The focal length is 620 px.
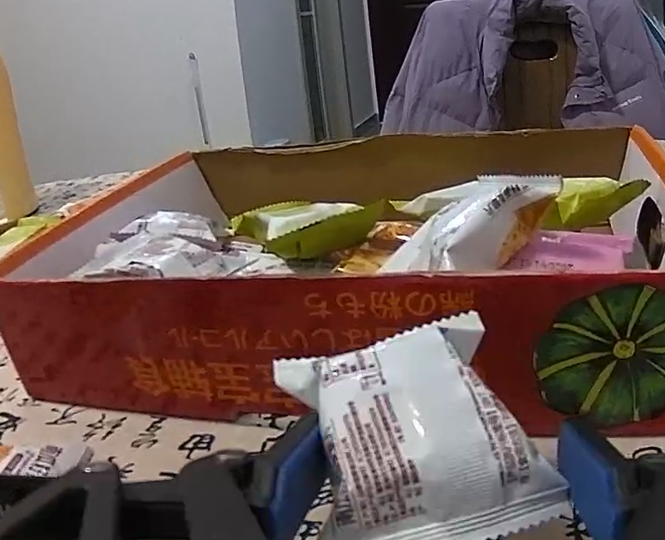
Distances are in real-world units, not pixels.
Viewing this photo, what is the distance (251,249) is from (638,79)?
1014 millimetres

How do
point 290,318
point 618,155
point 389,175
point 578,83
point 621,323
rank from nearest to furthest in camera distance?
1. point 621,323
2. point 290,318
3. point 618,155
4. point 389,175
5. point 578,83

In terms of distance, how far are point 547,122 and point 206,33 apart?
2.087 meters

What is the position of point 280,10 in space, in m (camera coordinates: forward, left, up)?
(3.184, 0.328, 1.414)

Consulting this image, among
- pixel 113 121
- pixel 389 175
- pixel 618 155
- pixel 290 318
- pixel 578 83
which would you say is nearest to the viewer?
pixel 290 318

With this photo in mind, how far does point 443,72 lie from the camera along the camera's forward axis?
1.172 meters

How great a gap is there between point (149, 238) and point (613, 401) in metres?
0.242

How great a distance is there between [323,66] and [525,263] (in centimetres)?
392.6

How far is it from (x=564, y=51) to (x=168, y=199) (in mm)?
951

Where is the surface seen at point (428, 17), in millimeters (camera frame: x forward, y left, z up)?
(1189, -183, 521)

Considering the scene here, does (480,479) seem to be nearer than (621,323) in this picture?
Yes

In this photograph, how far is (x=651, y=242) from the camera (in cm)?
28.3

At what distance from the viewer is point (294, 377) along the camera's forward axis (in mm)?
148

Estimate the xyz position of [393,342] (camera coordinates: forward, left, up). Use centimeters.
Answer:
(14.8, -1.5, -1.7)

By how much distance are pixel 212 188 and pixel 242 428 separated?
0.262 meters

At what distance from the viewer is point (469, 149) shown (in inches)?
15.90

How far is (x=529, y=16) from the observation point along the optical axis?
3.560 ft

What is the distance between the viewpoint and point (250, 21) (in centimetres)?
284.5

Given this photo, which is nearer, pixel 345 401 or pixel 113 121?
pixel 345 401

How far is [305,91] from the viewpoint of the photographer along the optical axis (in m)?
3.578

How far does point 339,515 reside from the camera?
0.394 ft

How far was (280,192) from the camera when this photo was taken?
1.511 ft

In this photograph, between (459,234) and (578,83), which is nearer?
(459,234)
